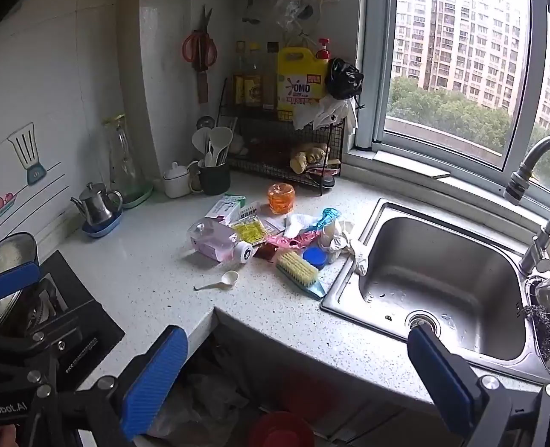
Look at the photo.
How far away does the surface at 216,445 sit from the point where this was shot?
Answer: Approx. 642 millimetres.
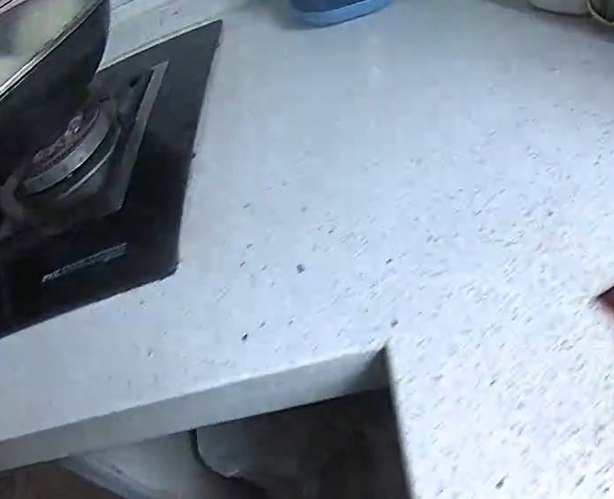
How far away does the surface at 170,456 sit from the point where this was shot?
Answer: Approx. 629 millimetres.
